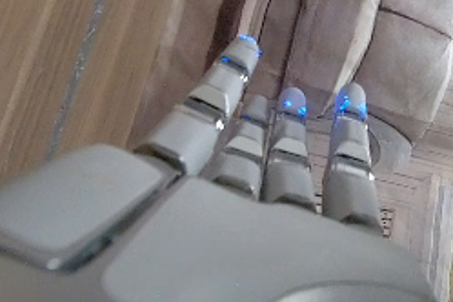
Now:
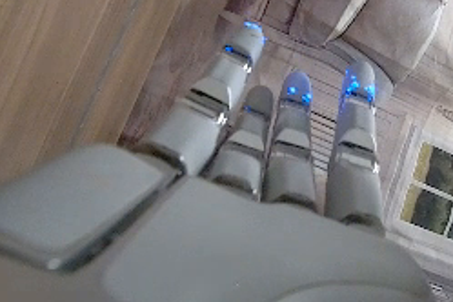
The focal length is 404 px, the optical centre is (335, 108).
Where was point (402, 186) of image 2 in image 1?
[444, 265]
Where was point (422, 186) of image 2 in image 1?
out of view
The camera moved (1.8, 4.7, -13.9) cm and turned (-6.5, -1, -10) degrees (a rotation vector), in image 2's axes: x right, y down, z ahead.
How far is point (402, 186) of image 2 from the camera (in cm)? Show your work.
In image 1: (444, 265)
Lens distortion: small, but non-square pixels can throw off triangulation
Estimated depth ≈ 87.5 cm
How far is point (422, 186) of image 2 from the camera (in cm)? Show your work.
In image 1: out of view, so can't triangulate
Estimated depth ≈ 89.0 cm
